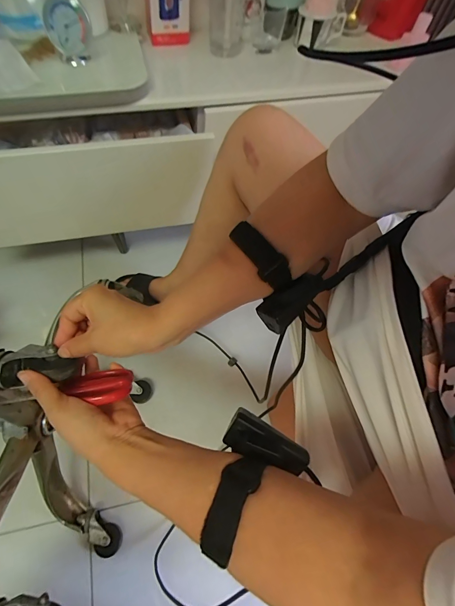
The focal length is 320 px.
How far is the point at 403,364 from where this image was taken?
0.854 ft

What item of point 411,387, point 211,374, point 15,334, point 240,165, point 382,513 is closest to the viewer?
point 382,513

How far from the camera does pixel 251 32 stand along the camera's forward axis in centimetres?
71.3

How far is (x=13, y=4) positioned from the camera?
0.52 metres

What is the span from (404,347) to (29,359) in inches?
12.93

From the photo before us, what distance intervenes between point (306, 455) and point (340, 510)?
0.238 ft

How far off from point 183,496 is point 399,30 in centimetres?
106.8

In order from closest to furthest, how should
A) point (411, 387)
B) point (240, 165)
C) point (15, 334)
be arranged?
point (411, 387)
point (240, 165)
point (15, 334)

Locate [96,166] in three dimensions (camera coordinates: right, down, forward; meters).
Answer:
(-0.235, -0.243, 0.545)

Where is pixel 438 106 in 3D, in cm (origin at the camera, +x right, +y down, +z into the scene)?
(12.9, -12.2, 21.2)

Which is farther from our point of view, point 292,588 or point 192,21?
point 192,21

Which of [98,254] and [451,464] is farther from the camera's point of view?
[98,254]

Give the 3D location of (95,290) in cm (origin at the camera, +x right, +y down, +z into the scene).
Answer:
(-12.6, -1.2, 29.2)

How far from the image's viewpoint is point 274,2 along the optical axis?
0.70m

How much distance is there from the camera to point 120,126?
2.225ft

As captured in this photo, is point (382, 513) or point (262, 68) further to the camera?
point (262, 68)

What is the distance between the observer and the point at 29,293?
820 mm

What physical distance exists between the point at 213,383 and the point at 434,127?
577mm

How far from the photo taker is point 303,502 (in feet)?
0.71

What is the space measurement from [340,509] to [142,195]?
602 mm

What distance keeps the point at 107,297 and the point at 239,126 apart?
1.103 feet

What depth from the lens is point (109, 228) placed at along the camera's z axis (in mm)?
675

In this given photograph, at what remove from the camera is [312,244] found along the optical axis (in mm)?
298
